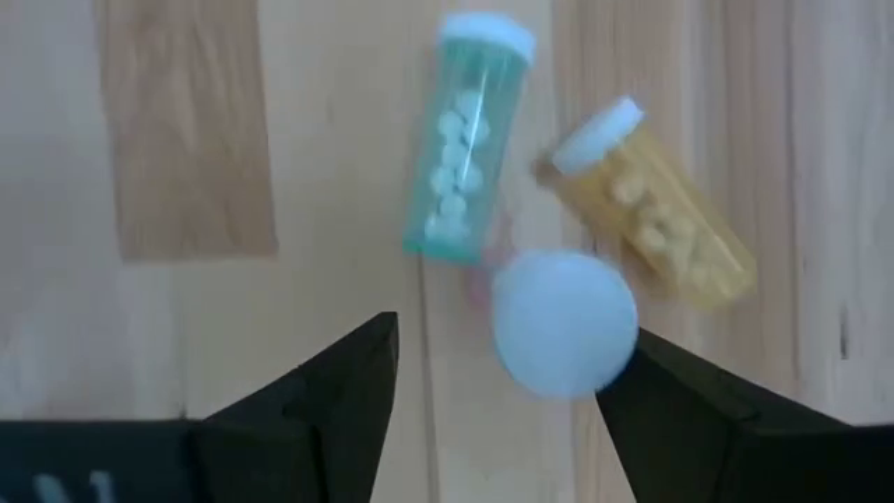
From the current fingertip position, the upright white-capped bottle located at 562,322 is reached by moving 0.01 m to the right, 0.02 m up and 0.03 m back.
